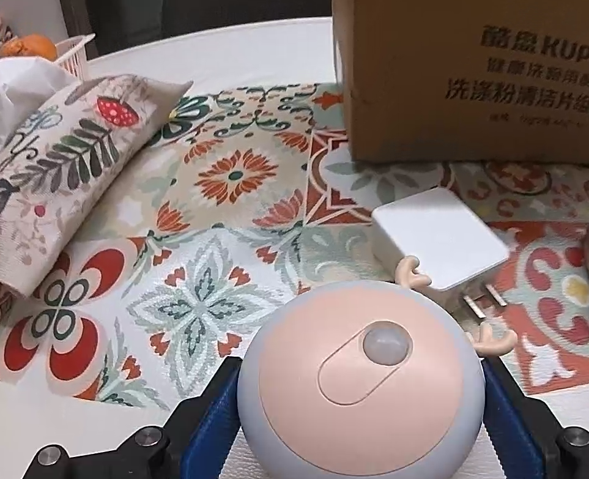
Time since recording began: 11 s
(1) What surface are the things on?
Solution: A table with a patterned cloth
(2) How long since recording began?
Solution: 11 s
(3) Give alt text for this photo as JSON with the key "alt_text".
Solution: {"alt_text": "A gripper around a round pink-and-grey object with small antlers, with a white plug adapter and a cardboard box behind it on a patterned cloth"}
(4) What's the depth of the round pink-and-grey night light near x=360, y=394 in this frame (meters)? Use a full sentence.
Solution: Measured from the camera, the round pink-and-grey night light near x=360, y=394 is 0.079 m away.
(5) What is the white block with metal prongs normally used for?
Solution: Charging devices from a wall socket
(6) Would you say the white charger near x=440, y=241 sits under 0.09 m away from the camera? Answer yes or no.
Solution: No.
